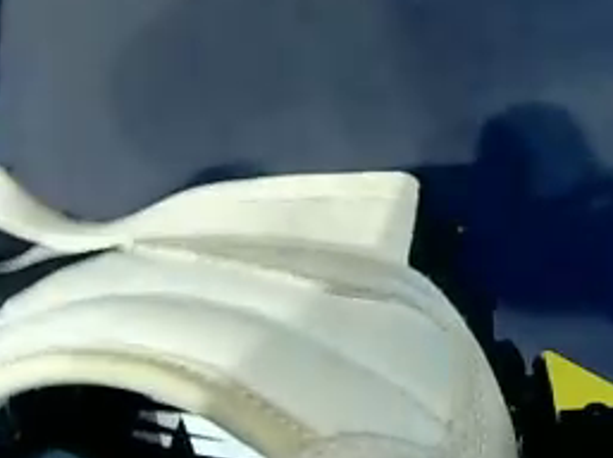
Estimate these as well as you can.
Q1. Verify: the spot at (556, 60) has smaller depth from the camera than the spot at (175, 115). Reply YES or NO.
A1. YES

Q2. ok so the spot at (125, 170) and the spot at (552, 246), which one is further away from the camera in this shot
A2. spot at (125, 170)

Q3. Camera distance of the spot at (516, 63) (centimetres)? Digits only.
A3. 28.3

Q4. Please give distance of the spot at (175, 115) from the spot at (552, 246). (Unit: centimetres) Digits only.
A4. 28.0

Q5. What's the camera's distance to the spot at (406, 22) (centimetres)? Digits only.
A5. 30.1

Q6. Compute the norm of the vector from the spot at (406, 22) to the spot at (545, 196). (Unit: centimetres) Digits only.
A6. 14.5

